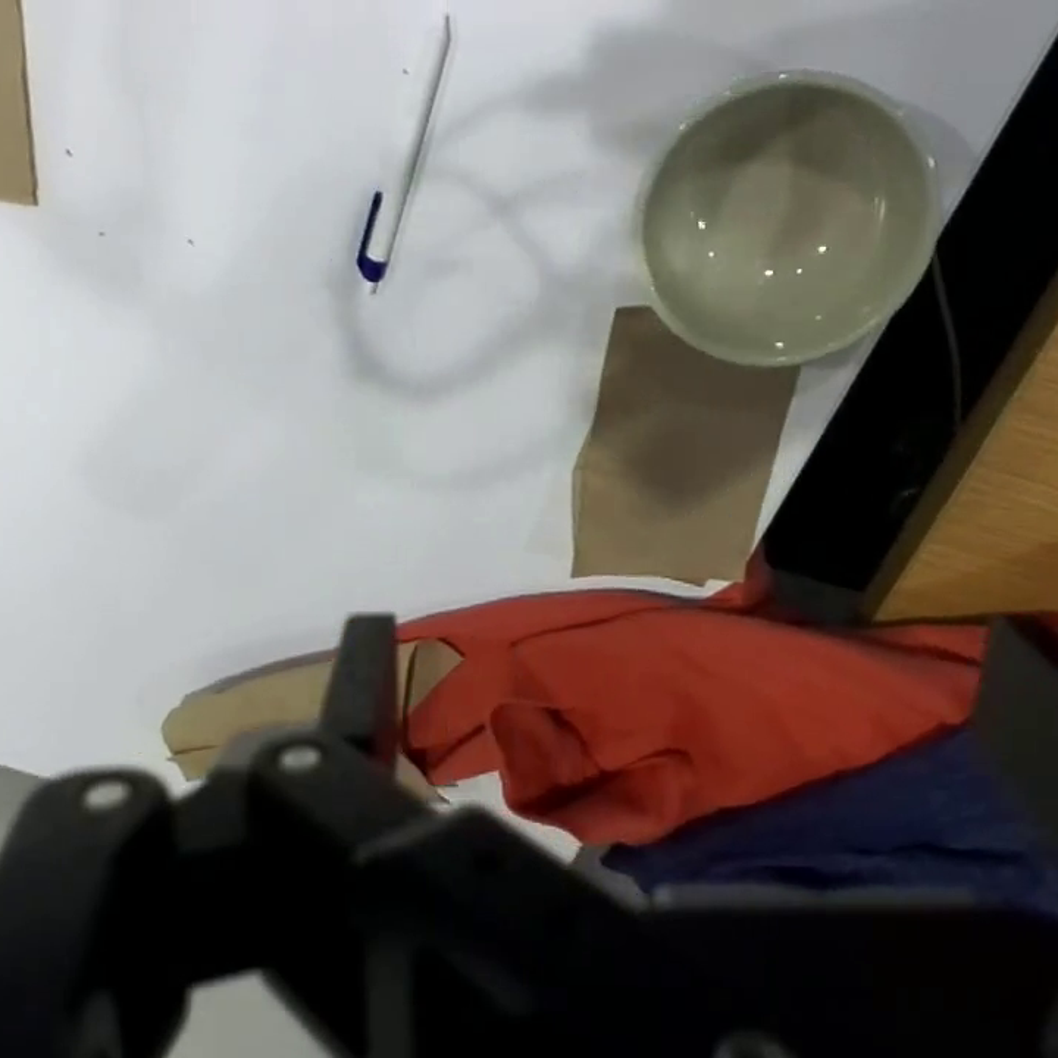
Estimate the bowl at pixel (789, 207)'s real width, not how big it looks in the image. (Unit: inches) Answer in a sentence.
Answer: Edge to edge, the bowl at pixel (789, 207) spans 5.1 inches.
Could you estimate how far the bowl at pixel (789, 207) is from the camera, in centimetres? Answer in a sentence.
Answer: The bowl at pixel (789, 207) is at a depth of 52.0 centimetres.
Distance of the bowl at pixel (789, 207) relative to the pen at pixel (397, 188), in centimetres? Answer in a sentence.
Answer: Taking depth into account, the pen at pixel (397, 188) and the bowl at pixel (789, 207) are 19.1 centimetres apart.
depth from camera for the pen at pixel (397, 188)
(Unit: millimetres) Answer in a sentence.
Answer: Relative to the camera, the pen at pixel (397, 188) sits at a depth of 535 millimetres.
